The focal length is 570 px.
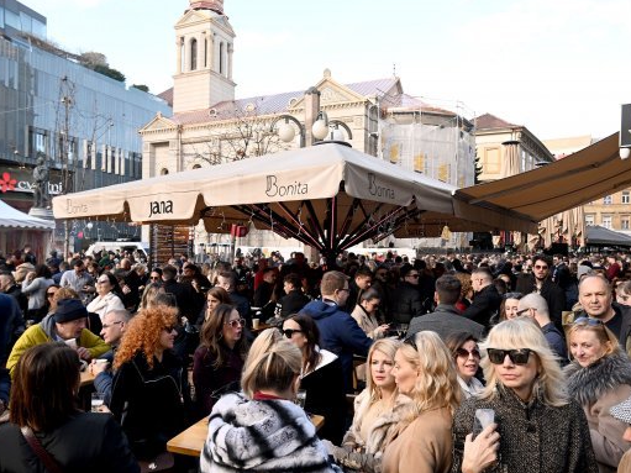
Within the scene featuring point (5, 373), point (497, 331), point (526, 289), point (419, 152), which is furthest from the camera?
point (419, 152)

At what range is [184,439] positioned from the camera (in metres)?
3.58

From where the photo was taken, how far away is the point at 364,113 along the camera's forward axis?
5494cm

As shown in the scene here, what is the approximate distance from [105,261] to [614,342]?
59.2 feet

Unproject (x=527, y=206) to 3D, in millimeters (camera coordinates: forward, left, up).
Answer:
(11511, -4370, 607)

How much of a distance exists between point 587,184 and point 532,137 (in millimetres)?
66427

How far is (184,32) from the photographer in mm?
72091

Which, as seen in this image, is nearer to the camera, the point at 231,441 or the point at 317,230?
the point at 231,441

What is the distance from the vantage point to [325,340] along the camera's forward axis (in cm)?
499

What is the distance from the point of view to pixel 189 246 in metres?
21.7

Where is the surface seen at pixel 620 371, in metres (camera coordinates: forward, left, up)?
(3.00, -1.66, -0.73)

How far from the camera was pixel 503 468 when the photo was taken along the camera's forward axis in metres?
2.25

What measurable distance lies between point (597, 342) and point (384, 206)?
22.5 feet

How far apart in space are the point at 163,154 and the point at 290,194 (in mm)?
62712

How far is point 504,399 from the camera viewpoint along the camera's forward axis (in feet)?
7.91

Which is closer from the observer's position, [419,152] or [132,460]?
[132,460]

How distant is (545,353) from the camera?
244 centimetres

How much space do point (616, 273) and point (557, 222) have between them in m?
21.1

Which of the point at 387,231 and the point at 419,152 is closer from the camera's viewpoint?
the point at 387,231

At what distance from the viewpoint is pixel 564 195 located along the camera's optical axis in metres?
10.8

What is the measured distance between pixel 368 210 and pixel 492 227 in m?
2.74

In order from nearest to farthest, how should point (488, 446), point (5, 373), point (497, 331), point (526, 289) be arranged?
point (488, 446), point (497, 331), point (5, 373), point (526, 289)

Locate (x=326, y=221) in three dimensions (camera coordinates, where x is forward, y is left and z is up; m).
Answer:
(9.49, -0.19, 0.24)
